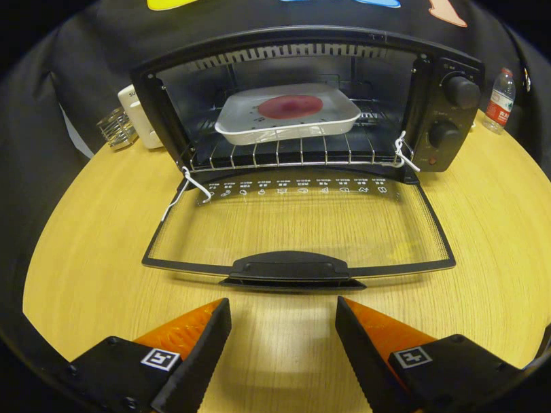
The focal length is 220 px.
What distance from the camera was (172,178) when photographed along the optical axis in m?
0.279

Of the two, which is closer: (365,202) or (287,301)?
(287,301)

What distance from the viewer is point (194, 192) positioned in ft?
0.813

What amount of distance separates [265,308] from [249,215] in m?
0.102

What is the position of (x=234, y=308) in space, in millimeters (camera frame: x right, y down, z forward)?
(-33, 93, 154)

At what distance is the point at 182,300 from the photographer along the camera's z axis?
0.534ft

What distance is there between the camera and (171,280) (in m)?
0.178

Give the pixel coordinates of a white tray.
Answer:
(287, 116)

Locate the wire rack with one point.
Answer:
[287,154]

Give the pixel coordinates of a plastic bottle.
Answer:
(499, 101)

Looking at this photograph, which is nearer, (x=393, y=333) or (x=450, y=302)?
(x=393, y=333)

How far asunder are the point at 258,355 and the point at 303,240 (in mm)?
117

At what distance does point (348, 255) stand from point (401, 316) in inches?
2.89

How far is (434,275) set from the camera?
0.135 m

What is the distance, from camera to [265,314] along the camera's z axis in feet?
0.481

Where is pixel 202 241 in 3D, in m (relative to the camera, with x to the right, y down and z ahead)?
(-0.071, 0.038, 0.201)

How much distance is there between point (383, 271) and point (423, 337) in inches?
2.59

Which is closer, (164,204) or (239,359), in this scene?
(239,359)

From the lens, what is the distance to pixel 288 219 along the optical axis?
7.92 inches

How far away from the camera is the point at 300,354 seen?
0.121 meters

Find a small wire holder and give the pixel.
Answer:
(117, 128)

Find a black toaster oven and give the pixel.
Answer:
(443, 101)
